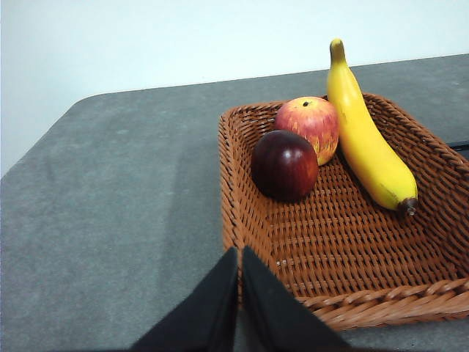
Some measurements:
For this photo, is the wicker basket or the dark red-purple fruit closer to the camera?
the wicker basket
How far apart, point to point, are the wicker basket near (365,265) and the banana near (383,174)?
approx. 0.085 metres
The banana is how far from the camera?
approx. 0.292 metres
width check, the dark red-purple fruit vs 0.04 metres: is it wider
yes
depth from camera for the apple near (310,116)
approx. 0.335 metres
